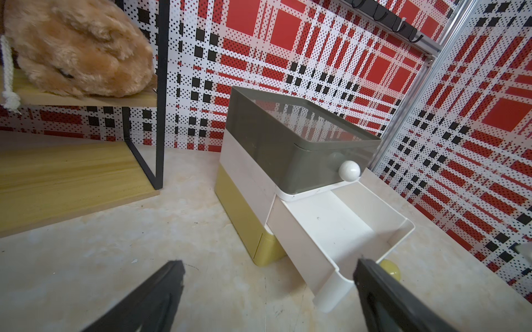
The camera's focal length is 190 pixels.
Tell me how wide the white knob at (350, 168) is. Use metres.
0.029 m or so.
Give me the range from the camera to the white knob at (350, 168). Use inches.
It's roughly 10.2 in from the lens.
